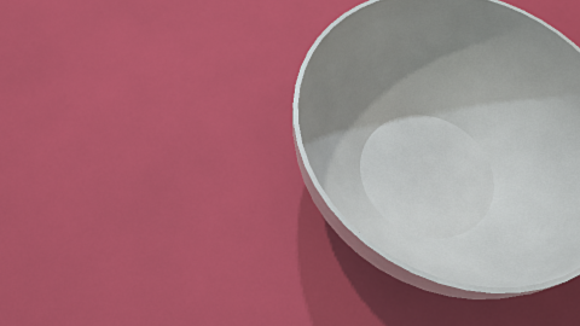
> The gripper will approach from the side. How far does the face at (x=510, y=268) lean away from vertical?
40 deg
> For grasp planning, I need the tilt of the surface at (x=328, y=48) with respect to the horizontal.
83 deg
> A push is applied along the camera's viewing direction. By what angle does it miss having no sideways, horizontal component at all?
26 deg
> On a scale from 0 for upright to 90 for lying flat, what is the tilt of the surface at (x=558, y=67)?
9 deg
